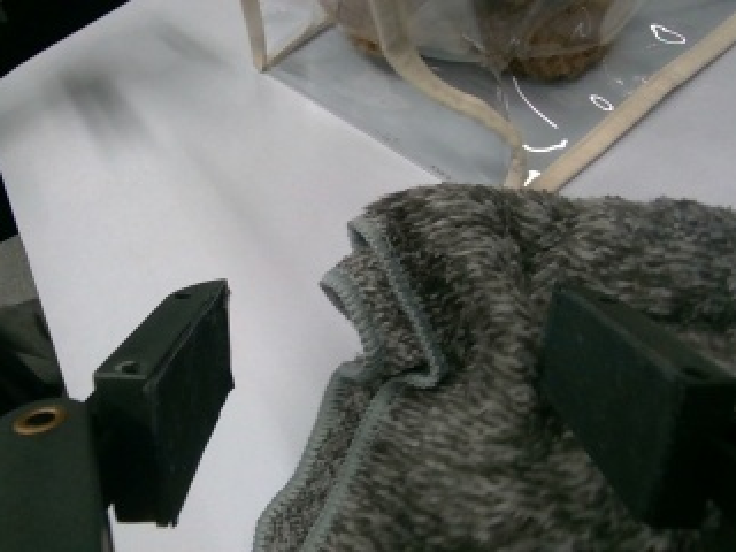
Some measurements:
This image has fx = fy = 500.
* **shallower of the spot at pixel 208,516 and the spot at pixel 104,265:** The spot at pixel 208,516
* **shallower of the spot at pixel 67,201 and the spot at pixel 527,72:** The spot at pixel 527,72
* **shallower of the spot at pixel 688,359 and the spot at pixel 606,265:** The spot at pixel 688,359
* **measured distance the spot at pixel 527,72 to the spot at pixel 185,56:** 11.8 inches
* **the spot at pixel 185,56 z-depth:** 16.5 inches
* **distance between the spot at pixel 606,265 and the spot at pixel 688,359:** 1.9 inches
